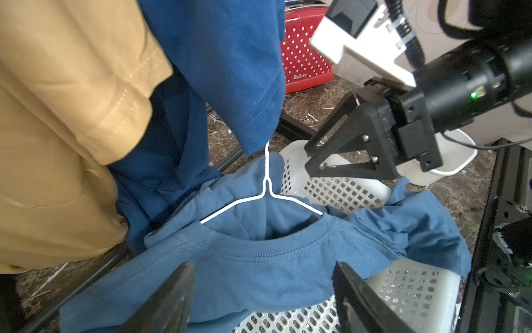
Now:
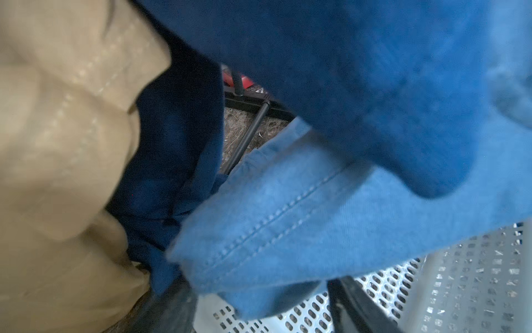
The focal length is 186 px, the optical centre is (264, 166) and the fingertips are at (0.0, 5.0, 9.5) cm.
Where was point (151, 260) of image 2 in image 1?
[132, 218]
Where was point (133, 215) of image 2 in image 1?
[130, 177]
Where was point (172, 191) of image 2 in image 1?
[166, 167]
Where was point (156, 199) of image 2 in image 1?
[152, 170]
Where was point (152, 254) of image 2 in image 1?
[134, 213]
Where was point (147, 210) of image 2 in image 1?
[142, 177]
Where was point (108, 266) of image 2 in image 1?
[95, 210]
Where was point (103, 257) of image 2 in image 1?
[93, 202]
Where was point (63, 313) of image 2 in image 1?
[53, 232]
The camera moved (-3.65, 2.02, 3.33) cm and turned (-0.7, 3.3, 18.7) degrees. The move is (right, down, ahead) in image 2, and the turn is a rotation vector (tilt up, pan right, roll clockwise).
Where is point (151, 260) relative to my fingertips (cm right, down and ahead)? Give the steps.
Same point in image 1: (132, 218)
Lens distortion: small, but non-square pixels can throw off triangulation
Depth ≈ 22.9 cm
Right of the camera ≈ -13.8 cm
Down from the camera ≈ 10.9 cm
Offset = (right, down, depth) - fingertips = (-13.8, 10.9, 22.9) - (0.0, 5.0, 9.5) = (-13.8, 5.9, 13.4) cm
If I closed now, would that point be between the fingertips? no
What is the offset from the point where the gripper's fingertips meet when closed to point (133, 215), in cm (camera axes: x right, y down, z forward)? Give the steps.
Same point in image 1: (130, 177)
Lens distortion: small
With the camera's turn undone = (130, 177) rotated by (0.7, -3.3, -18.7) degrees = (124, 221)
Parallax in x = 124 - 133 = -9 px, too small to triangulate
Depth ≈ 24.6 cm
Right of the camera ≈ -17.2 cm
Down from the camera ≈ 6.1 cm
Offset = (right, down, depth) - fingertips = (-17.2, 6.1, 24.6) - (0.0, 5.0, 9.5) = (-17.2, 1.1, 15.1) cm
If I closed now, would that point be between the fingertips? no
